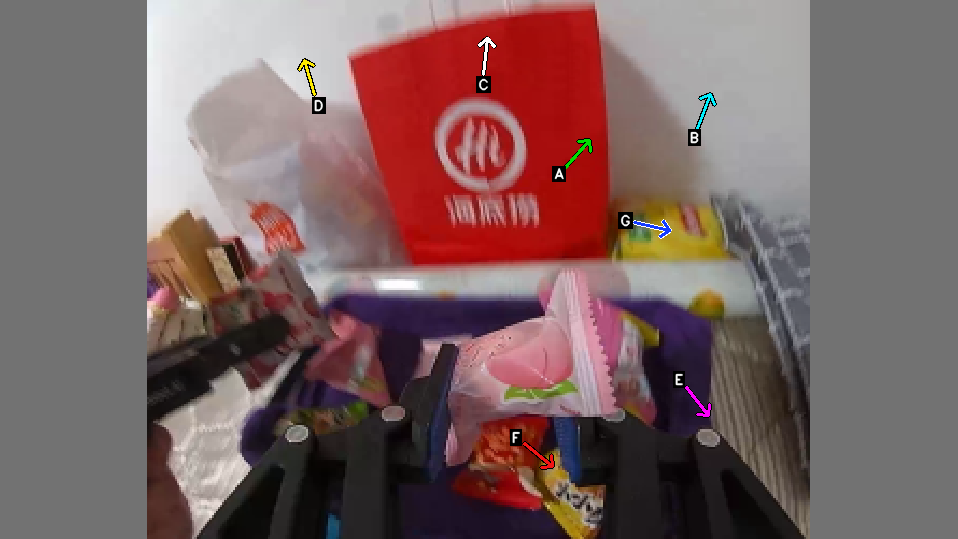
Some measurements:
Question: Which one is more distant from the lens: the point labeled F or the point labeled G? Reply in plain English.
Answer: Between the point labeled F and the point labeled G, the one lying at greater depth is the point labeled G.

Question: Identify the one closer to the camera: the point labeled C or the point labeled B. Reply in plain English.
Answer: Of the point labeled C and the point labeled B, the lower depth value goes to the point labeled C.

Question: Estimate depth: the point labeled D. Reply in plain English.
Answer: The scene depth at the point labeled D is 0.342 metres.

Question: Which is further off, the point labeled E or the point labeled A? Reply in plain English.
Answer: Between the point labeled E and the point labeled A, the greater distance from the camera belongs to the point labeled A.

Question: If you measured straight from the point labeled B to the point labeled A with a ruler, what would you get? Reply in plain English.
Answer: Measured point to point, the point labeled B and the point labeled A are 0.199 metres apart.

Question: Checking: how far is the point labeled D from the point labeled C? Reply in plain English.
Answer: As the crow flies, the point labeled D to the point labeled C is 0.314 metres.

